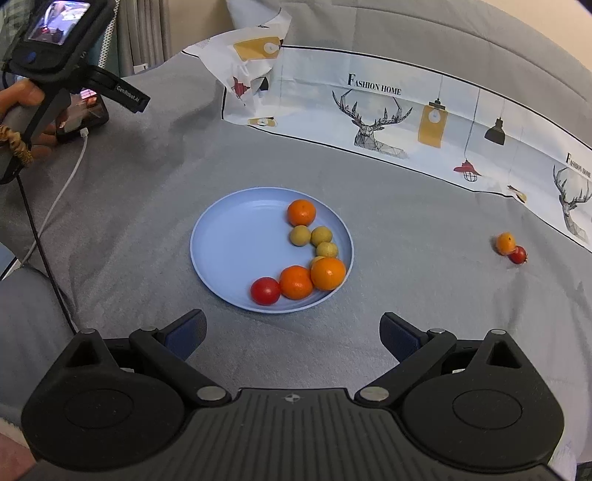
How wide should I open the fingers to get around the orange at column 295, row 279?
=> 33 mm
Where along the depth axis is the blue plate at column 239, row 242, counting from the camera?
=> 340 mm
